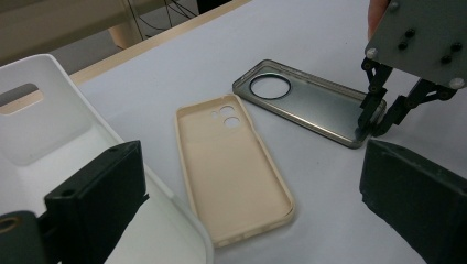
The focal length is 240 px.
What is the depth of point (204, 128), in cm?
27.4
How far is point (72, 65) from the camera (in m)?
1.908
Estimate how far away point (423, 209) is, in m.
0.064
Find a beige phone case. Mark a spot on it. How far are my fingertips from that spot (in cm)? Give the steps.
Where the fingertips would meet: pixel (253, 147), depth ≈ 11.4 cm
Beige phone case: pixel (239, 194), depth ≈ 21.0 cm
Ahead = object depth - fingertip depth = 21.0 - 11.4 = 9.6 cm
Right of the fingertips ≈ -0.4 cm
Down from the fingertips ≈ 4.7 cm
Distance = sqrt(ahead^2 + right^2 + down^2) = sqrt(9.6^2 + (-0.4)^2 + 4.7^2) = 10.7 cm
